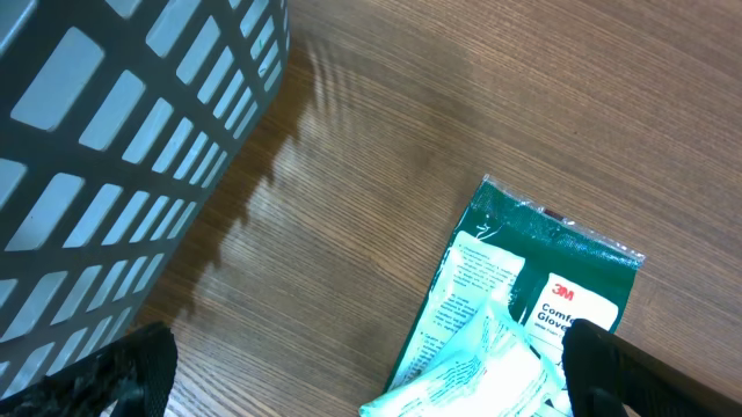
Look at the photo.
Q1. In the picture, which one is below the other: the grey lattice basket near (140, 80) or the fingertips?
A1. the fingertips

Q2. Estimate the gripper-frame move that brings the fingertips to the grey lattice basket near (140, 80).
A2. left 0.075 meters, then up 0.057 meters, then forward 0.057 meters

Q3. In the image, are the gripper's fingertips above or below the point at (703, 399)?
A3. above

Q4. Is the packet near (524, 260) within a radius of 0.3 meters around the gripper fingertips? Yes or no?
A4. yes

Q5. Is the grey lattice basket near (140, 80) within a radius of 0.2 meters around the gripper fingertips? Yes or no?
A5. yes

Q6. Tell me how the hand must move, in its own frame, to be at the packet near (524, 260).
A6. right 0.110 meters, then down 0.080 meters, then forward 0.157 meters

